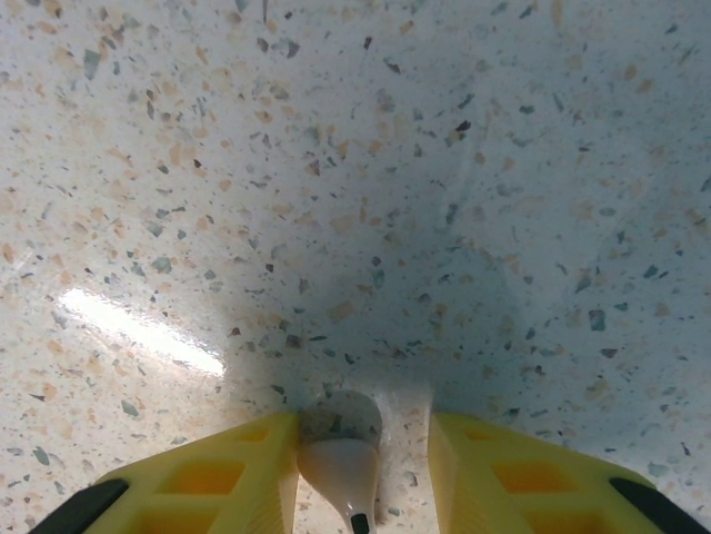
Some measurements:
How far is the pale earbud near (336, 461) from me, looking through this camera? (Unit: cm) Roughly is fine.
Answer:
around 9 centimeters
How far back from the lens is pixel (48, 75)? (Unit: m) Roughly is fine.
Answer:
around 0.07 meters
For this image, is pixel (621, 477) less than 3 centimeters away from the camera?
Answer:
no
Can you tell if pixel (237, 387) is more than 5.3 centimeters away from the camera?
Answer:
yes
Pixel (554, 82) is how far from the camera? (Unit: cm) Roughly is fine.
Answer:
around 7 centimeters
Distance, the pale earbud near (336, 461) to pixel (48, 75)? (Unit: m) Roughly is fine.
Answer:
around 0.09 meters
